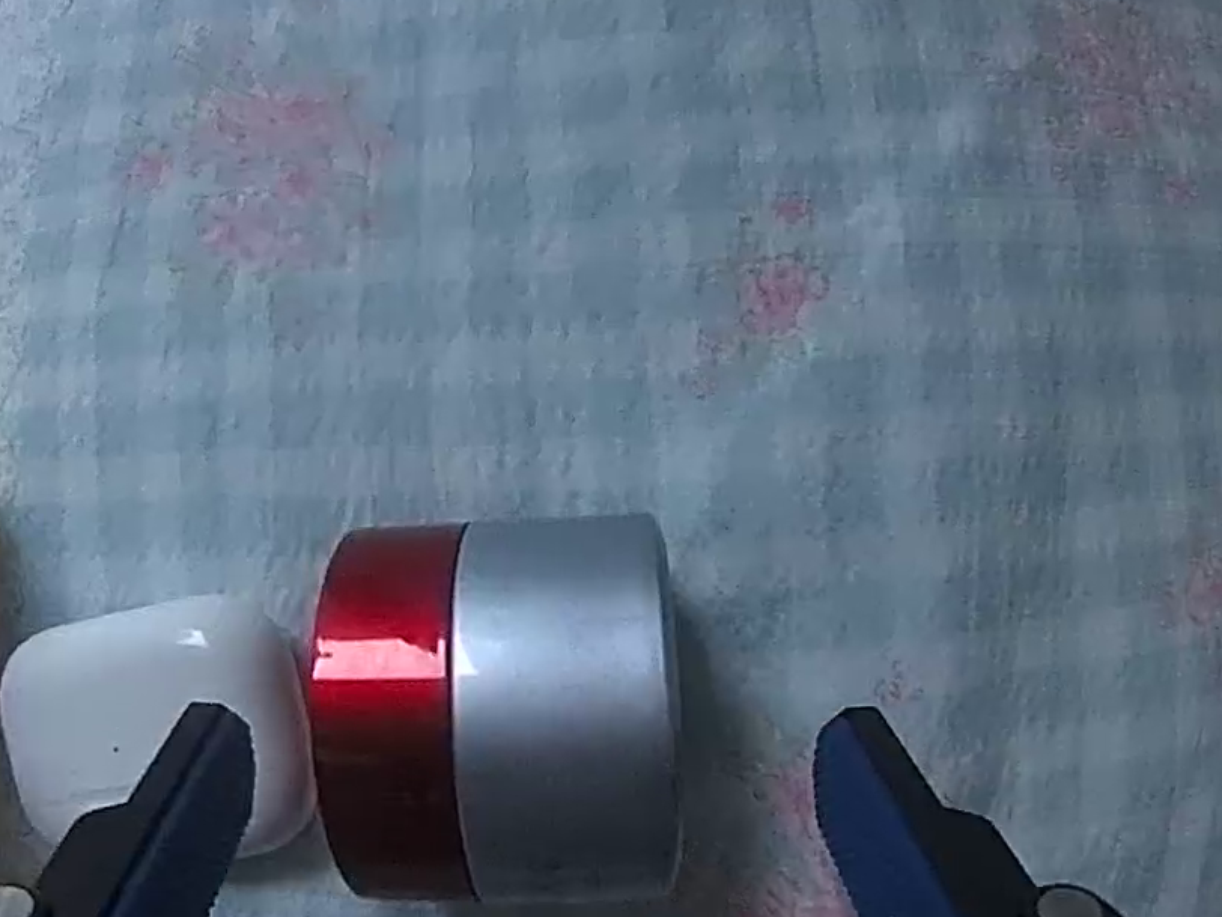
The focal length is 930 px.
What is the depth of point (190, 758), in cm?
9.6
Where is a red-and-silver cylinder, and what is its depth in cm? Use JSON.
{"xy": [495, 720], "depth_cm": 9.8}
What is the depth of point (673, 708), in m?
0.10
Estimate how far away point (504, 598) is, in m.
0.10
